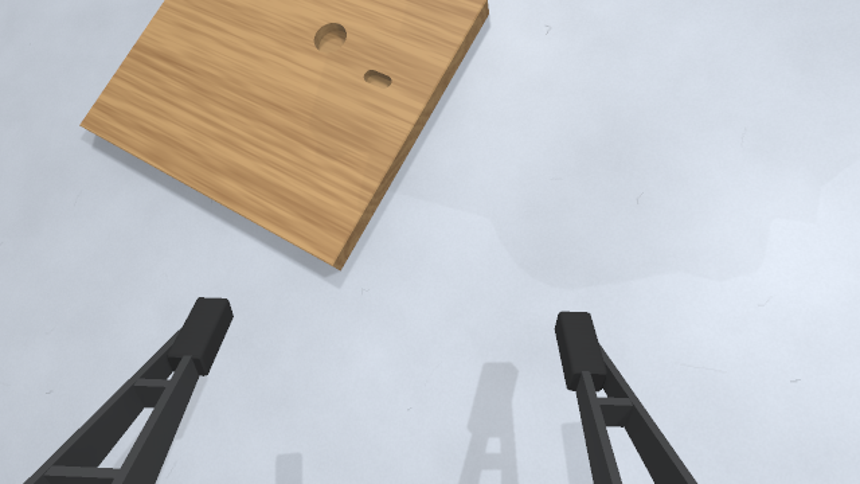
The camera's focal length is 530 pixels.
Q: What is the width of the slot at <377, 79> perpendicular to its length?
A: 5 millimeters
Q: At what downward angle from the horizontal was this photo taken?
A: 72°
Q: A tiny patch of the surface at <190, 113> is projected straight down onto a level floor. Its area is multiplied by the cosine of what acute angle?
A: 0°
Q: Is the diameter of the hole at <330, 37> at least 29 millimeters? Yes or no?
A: no
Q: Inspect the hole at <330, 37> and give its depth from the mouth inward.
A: 5 millimeters
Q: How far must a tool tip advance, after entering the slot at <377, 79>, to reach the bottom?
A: 4 millimeters
